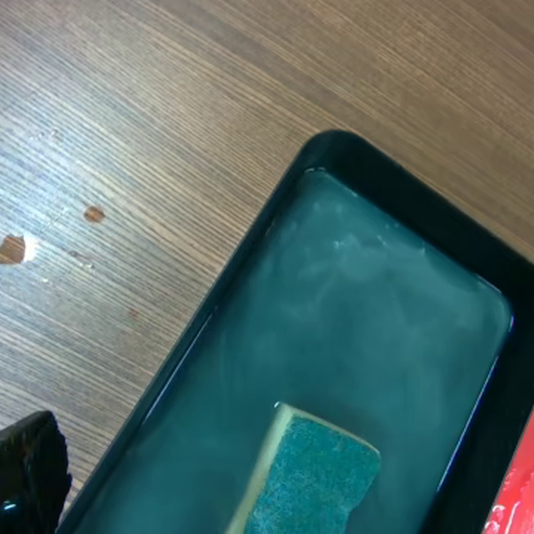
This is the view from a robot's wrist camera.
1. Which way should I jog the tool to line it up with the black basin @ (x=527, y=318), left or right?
Right!
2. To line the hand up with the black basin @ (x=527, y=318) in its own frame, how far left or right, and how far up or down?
Go 141 millimeters right and 91 millimeters down.
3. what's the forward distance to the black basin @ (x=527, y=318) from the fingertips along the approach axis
The black basin @ (x=527, y=318): 190 millimeters.
